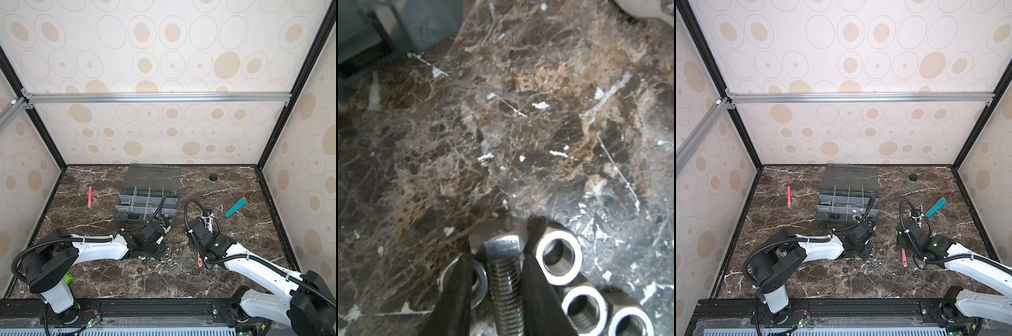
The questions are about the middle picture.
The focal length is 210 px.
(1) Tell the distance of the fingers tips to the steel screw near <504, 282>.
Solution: Around 0.3 in to the steel screw near <504, 282>.
